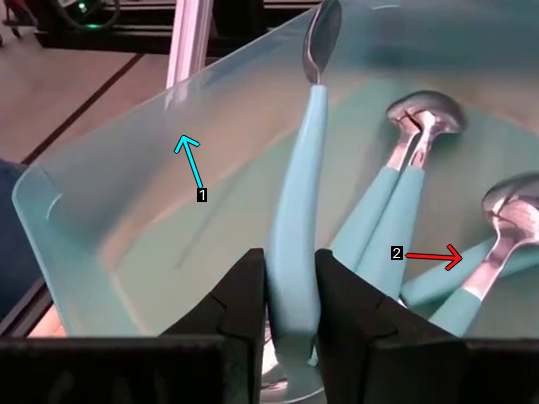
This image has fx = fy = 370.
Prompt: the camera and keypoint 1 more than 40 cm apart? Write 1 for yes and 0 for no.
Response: 0

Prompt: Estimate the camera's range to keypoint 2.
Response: ~17.0 cm

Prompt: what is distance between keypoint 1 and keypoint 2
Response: ~17.1 cm

